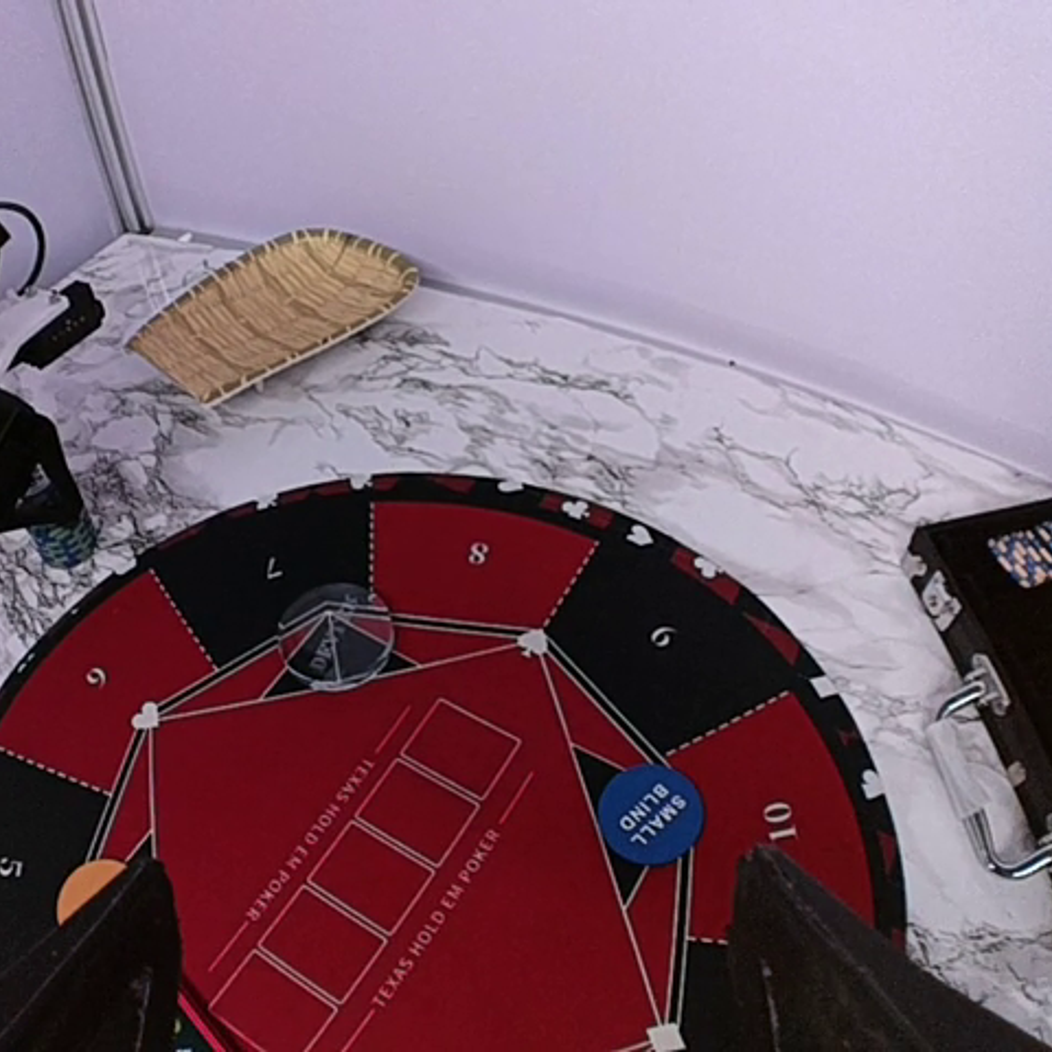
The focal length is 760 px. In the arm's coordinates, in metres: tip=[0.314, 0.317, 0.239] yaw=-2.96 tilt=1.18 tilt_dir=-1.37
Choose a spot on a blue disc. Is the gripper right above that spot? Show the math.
Blue disc: at (649, 805)
Where the gripper would land: (483, 1019)
Offset right in the image: about 0.078 m
Offset up in the image: about 0.091 m
Image right, in the arm's axes = (cos(yaw), sin(yaw)) = (cos(-2.96), sin(-2.96)) = (-0.984, -0.181)
Image up, in the arm's axes = (-sin(yaw), cos(yaw)) = (0.181, -0.984)
Move = offset right * image right + offset up * image up = 0.078 * (-0.984, -0.181) + 0.091 * (0.181, -0.984) = (-0.060, -0.104) m
Goal = tip + move = (0.314, 0.317) + (-0.060, -0.104) = (0.254, 0.213) m
Length of the move = sqrt((-0.060)^2 + (-0.104)^2) = 0.120 m
Lined up (within 0.02 m)? 0.120 >= 0.02, so no
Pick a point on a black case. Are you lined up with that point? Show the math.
Black case: at (1020, 641)
Where the gripper would land: (483, 1019)
Offset right in the image: about 0.296 m
Offset up in the image: about 0.140 m
Image right, in the arm's axes = (cos(yaw), sin(yaw)) = (cos(-2.96), sin(-2.96)) = (-0.984, -0.181)
Image up, in the arm's axes = (-sin(yaw), cos(yaw)) = (0.181, -0.984)
Move = offset right * image right + offset up * image up = 0.296 * (-0.984, -0.181) + 0.140 * (0.181, -0.984) = (-0.266, -0.191) m
Goal = tip + move = (0.314, 0.317) + (-0.266, -0.191) = (0.048, 0.126) m
Length of the move = sqrt((-0.266)^2 + (-0.191)^2) = 0.327 m
Lined up (within 0.02 m)? 0.327 >= 0.02, so no
